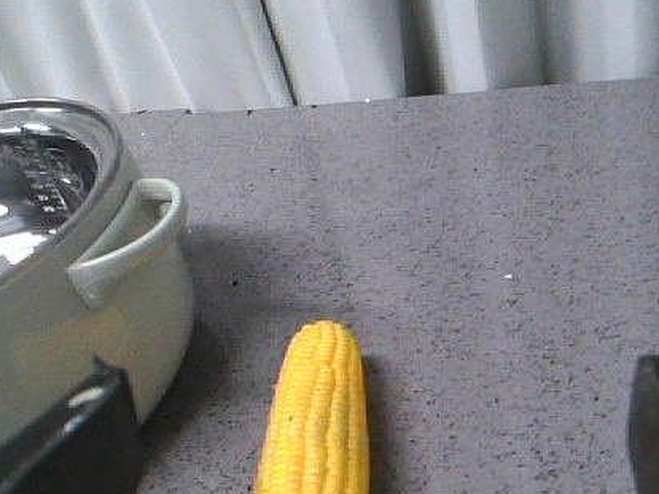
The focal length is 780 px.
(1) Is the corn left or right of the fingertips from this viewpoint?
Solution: Left.
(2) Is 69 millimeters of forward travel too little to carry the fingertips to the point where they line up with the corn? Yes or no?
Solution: Yes.
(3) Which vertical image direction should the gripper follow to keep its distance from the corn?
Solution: Up.
